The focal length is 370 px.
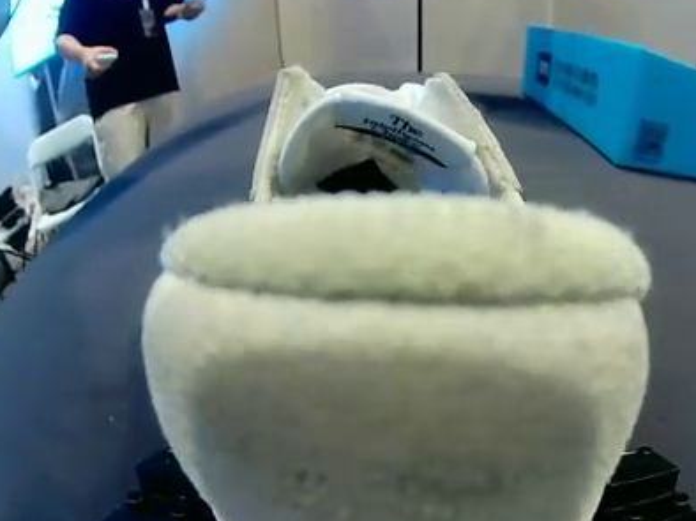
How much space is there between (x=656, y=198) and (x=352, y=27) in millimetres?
1602

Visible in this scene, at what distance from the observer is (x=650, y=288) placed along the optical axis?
6.78 inches

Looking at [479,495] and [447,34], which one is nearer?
[479,495]

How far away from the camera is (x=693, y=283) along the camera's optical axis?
0.557 feet

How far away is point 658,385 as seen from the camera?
122mm

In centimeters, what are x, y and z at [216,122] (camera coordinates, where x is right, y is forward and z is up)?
(-23.1, 58.2, 23.7)

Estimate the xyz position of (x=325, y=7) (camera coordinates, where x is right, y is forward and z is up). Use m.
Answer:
(-0.156, 1.466, 1.192)

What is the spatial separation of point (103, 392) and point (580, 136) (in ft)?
1.79

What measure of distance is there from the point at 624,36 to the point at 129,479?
2079 millimetres

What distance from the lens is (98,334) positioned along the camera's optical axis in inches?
7.78

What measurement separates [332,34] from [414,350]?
72.87 inches

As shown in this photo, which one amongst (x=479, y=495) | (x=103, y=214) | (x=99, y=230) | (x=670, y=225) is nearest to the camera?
(x=479, y=495)

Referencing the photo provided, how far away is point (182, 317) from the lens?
0.150 feet

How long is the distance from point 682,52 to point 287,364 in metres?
2.13

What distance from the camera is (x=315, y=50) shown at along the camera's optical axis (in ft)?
5.35

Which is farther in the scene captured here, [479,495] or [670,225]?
[670,225]

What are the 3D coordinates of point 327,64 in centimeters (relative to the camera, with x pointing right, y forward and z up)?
(-13.1, 164.3, 95.7)

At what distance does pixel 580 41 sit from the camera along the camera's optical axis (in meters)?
0.35

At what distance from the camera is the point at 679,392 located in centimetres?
11.5

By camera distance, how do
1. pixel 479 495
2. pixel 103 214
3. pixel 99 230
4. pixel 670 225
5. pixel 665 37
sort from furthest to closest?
pixel 665 37, pixel 103 214, pixel 99 230, pixel 670 225, pixel 479 495

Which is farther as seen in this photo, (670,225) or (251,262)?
(670,225)

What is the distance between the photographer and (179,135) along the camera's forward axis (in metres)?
0.56

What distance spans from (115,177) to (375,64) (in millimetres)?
1404
